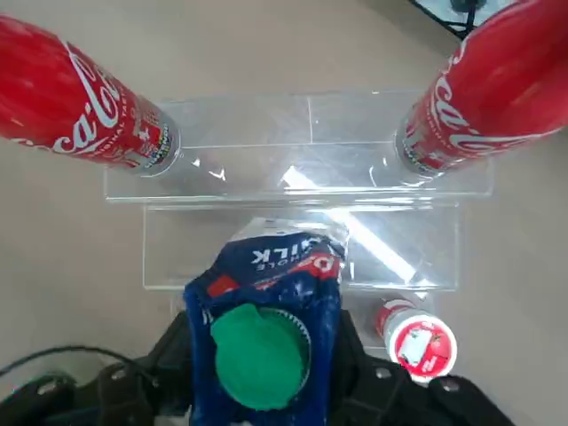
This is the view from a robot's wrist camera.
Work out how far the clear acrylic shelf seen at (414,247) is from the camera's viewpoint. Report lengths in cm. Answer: 38.3 centimeters.
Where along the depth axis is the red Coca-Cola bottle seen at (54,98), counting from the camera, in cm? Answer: 14.0 centimeters.
